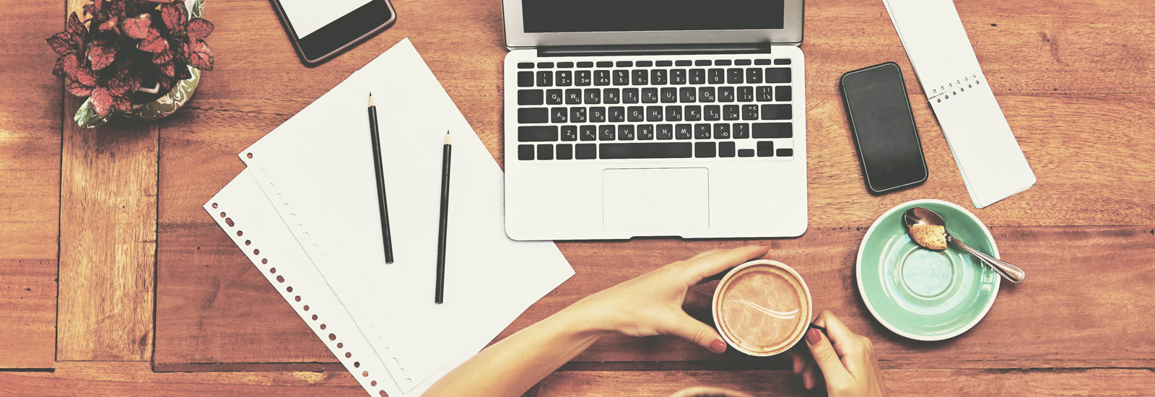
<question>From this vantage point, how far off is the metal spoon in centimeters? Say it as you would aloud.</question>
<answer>seventy-five centimetres</answer>
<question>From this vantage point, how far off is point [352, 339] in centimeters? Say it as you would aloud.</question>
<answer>seventy-eight centimetres</answer>
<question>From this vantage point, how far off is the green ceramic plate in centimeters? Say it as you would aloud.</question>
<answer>seventy-eight centimetres</answer>
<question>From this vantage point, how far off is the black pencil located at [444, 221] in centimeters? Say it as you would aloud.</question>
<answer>seventy-seven centimetres</answer>
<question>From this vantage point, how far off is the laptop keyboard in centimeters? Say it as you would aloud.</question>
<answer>seventy-seven centimetres</answer>
